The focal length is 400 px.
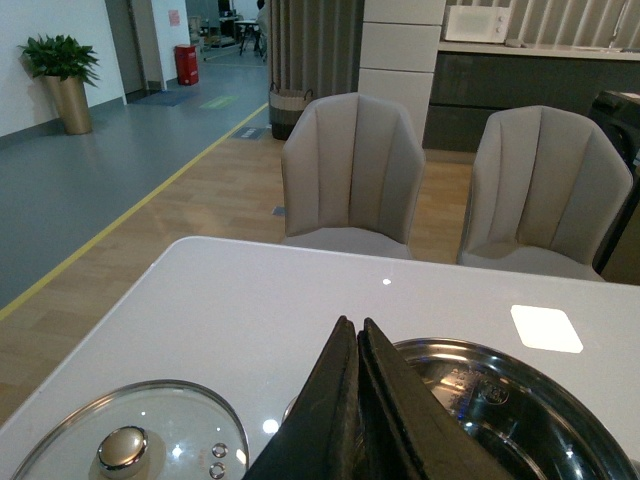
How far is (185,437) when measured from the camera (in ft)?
1.515

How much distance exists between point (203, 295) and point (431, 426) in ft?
2.206

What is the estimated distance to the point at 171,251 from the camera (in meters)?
0.812

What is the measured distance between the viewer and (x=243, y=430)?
0.465m

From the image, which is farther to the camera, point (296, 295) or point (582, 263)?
point (582, 263)

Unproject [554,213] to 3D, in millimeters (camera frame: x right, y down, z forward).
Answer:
(810, -113, 1363)

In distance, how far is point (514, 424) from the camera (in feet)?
1.234

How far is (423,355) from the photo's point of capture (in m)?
0.389

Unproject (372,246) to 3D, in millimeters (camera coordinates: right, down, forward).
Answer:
(188, 0, 1406)

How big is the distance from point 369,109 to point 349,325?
1341mm

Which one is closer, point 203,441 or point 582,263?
point 203,441

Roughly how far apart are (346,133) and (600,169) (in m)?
0.811

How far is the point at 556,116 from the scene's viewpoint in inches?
50.62

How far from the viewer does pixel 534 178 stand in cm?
133.9

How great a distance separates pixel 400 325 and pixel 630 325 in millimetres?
383

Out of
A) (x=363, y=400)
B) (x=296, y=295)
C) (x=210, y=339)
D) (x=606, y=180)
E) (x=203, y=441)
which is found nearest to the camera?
(x=363, y=400)

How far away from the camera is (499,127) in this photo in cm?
128.1

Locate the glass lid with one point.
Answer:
(131, 435)
